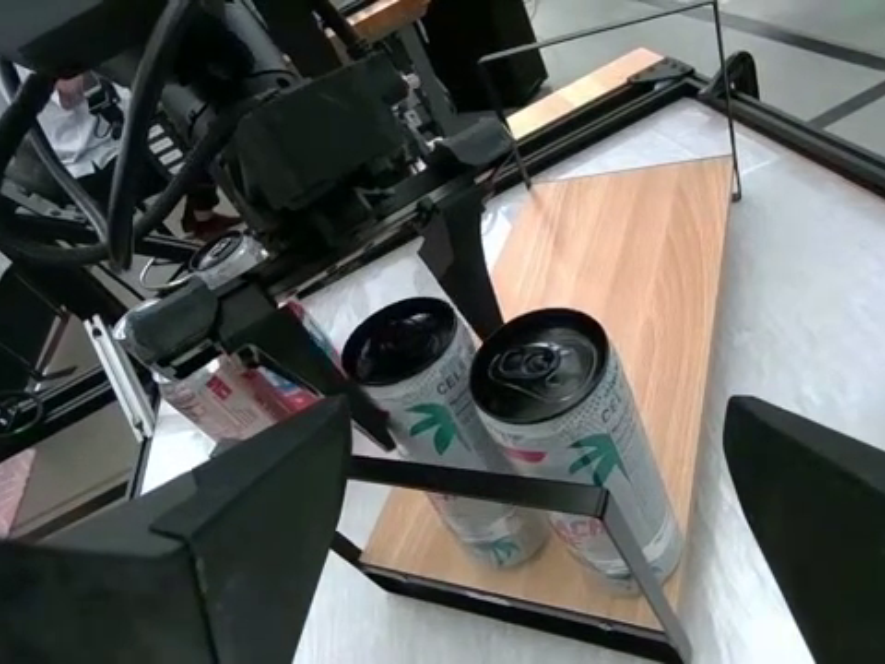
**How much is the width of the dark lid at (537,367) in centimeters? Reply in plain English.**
The physical width of the dark lid at (537,367) comes out to 5.3 centimeters.

